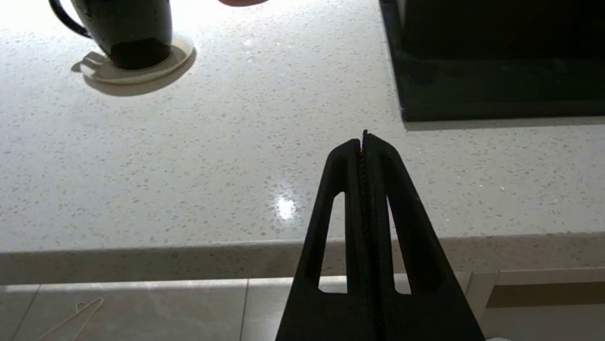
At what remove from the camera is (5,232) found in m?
0.31

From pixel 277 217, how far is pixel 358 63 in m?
0.21

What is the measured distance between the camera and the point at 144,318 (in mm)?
1183

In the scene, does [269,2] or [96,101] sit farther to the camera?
[269,2]

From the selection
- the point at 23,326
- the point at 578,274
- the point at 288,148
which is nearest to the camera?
the point at 578,274

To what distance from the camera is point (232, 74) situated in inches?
17.13

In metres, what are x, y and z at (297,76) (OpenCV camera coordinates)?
(-0.004, -0.089, 0.420)

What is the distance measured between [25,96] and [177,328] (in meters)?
0.86

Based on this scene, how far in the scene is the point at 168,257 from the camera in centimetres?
28.7

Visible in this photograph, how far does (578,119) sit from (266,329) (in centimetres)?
95.7

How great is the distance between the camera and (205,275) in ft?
0.96

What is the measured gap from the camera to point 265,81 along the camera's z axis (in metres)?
0.42

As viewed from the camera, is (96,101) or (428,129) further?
(96,101)

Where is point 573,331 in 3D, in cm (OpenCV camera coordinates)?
(66.5, 39.6, 104.0)

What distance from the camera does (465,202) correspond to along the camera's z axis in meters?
0.29

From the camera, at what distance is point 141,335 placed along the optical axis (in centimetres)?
115.4

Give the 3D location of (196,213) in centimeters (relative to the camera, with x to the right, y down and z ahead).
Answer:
(-7.1, 2.9, 30.3)

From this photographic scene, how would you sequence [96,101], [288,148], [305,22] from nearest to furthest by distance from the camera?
[288,148] < [96,101] < [305,22]

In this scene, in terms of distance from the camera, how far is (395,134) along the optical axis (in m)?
0.34

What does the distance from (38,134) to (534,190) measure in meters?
0.40

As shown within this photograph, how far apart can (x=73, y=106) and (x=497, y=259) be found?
382 millimetres

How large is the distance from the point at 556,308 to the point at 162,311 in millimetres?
1023

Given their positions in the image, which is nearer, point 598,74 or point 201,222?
point 201,222
